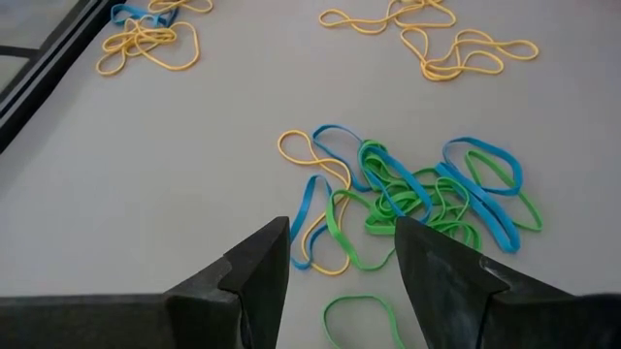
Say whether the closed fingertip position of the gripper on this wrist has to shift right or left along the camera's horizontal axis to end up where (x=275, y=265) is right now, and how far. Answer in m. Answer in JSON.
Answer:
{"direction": "left", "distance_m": 0.020}

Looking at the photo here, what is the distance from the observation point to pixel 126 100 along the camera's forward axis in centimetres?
31.5

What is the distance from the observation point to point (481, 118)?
288 millimetres

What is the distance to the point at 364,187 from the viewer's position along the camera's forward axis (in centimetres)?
25.3

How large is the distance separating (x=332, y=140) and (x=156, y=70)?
8.24 inches

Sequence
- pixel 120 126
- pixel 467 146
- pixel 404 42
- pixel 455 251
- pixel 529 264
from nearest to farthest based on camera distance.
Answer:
pixel 455 251 < pixel 529 264 < pixel 467 146 < pixel 120 126 < pixel 404 42

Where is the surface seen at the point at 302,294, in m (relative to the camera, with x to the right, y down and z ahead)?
(-0.008, 0.081, 0.217)

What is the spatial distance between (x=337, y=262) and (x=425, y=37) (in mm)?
267

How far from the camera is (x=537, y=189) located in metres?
0.250

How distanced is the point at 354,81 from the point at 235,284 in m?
0.286

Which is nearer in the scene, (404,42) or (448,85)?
(448,85)

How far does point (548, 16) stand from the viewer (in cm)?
35.7

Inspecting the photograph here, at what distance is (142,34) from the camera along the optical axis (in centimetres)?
35.3

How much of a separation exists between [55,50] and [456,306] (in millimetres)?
440

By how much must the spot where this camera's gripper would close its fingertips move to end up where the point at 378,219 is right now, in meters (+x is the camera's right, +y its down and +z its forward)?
(0.039, 0.013, 0.127)

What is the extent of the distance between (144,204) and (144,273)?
0.058 meters

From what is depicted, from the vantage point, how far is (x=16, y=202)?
26.1cm

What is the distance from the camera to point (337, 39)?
349mm

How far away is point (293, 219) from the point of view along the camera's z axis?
245mm

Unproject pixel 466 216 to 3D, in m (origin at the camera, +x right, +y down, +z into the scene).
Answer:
(0.116, 0.030, 0.238)

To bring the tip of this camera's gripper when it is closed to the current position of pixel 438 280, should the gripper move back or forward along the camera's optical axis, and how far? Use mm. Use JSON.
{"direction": "back", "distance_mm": 34}

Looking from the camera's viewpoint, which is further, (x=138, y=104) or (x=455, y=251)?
(x=138, y=104)

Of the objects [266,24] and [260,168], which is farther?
[266,24]

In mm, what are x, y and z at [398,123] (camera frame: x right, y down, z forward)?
(78, -49, 288)

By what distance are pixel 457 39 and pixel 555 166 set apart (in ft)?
0.560

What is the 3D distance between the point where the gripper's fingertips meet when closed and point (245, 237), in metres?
0.146

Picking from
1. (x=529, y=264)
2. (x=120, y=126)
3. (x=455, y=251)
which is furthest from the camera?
(x=120, y=126)
